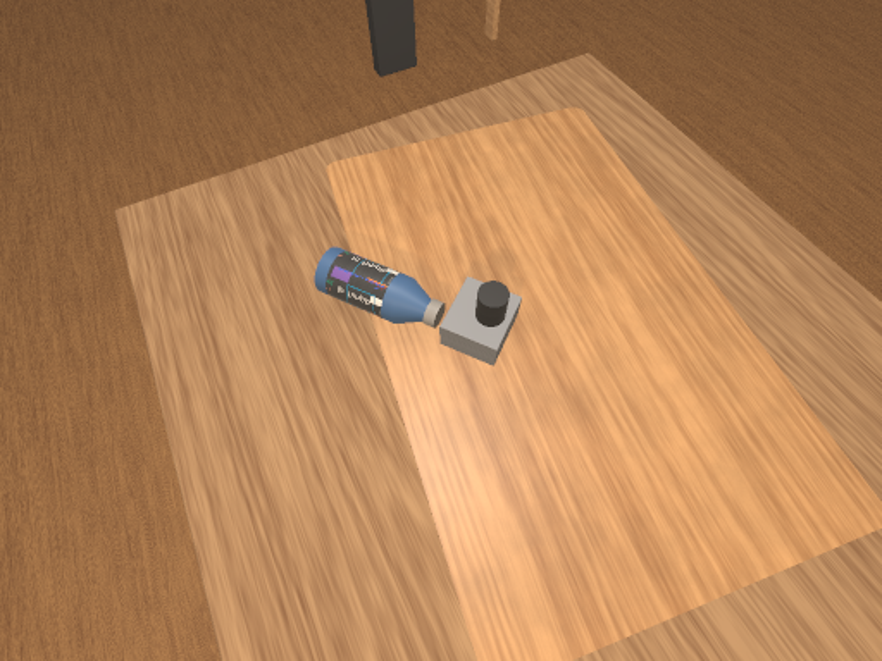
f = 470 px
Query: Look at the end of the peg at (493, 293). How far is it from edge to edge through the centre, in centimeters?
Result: 3.2
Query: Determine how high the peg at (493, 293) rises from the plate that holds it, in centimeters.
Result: 3.9
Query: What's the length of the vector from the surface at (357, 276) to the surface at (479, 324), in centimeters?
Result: 14.2
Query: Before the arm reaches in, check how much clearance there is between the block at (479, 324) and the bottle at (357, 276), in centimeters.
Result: 0.8
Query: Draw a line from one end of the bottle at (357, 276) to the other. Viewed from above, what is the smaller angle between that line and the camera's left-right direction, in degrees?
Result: 26
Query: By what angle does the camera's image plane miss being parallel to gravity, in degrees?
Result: 61
